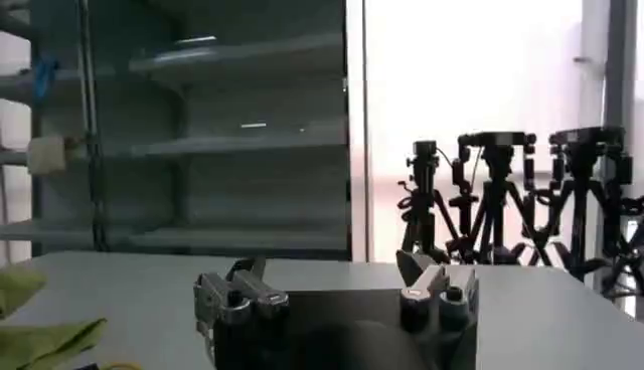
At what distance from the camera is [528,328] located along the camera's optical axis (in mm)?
408

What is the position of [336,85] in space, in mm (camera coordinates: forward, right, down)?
(1496, 48, -473)

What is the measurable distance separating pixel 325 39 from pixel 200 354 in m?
1.028

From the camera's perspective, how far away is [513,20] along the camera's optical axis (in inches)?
58.14

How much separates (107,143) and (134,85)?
0.959 ft

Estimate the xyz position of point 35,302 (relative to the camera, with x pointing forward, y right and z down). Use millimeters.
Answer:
(545, -479, 182)

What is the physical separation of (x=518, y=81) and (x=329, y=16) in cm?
90.4

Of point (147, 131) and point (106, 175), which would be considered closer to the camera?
point (106, 175)

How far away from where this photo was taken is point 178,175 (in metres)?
1.641

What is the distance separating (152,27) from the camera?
1.489 metres

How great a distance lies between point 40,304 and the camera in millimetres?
539

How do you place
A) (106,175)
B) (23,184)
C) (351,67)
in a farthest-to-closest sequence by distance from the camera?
1. (23,184)
2. (106,175)
3. (351,67)

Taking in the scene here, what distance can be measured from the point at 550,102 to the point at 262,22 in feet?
4.495

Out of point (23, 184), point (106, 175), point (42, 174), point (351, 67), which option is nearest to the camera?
point (351, 67)

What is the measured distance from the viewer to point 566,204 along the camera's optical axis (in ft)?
4.230

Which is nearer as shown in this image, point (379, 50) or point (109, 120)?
point (109, 120)

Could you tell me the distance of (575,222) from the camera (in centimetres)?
112.0

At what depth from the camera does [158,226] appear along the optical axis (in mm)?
1503

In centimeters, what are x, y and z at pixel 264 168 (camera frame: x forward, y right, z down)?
(156.3, -28.9, -10.8)

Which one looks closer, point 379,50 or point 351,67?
point 351,67

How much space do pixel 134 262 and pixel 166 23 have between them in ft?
4.296

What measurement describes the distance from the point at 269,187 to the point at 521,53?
1.296 meters

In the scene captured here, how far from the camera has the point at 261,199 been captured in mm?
1580
